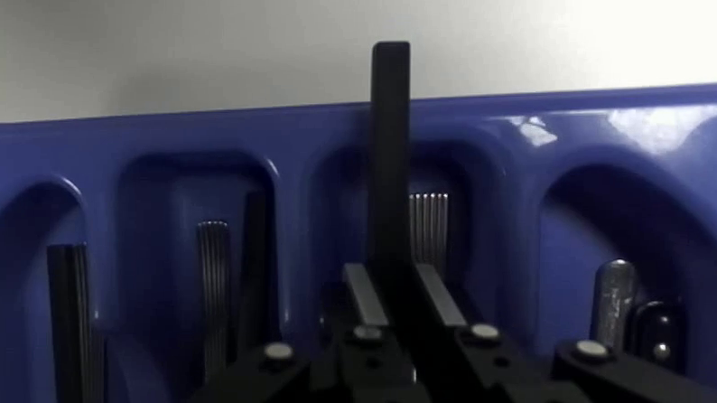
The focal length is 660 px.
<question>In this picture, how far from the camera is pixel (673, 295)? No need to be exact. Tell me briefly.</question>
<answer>The depth is 23 centimeters.</answer>
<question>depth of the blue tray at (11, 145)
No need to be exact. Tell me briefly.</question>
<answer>About 22 centimeters.</answer>
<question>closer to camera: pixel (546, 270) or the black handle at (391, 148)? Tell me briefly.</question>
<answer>That would be the black handle at (391, 148).</answer>
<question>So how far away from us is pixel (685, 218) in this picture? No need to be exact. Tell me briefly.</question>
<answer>The depth is 20 centimeters.</answer>
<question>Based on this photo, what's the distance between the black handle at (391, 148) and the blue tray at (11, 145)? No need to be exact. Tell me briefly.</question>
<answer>Around 14 centimeters.</answer>
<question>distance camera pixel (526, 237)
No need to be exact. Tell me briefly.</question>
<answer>The camera is 20 centimeters from pixel (526, 237).</answer>
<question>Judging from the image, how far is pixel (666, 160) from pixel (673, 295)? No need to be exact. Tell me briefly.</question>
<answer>It's about 6 centimeters.</answer>
